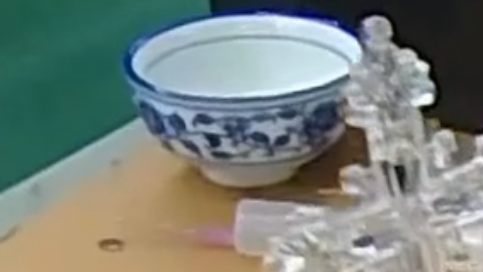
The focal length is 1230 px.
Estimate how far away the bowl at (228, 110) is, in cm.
51.6
